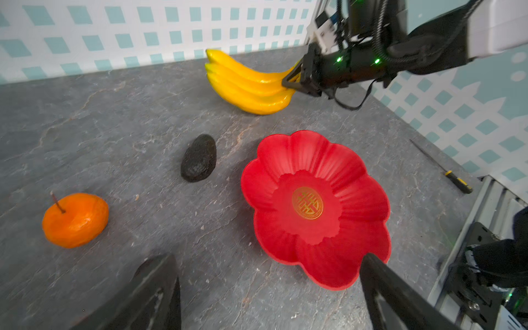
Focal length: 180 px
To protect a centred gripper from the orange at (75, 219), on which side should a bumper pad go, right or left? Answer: left
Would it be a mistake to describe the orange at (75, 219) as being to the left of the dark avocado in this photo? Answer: no
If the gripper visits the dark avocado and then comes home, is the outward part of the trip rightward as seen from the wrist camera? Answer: no
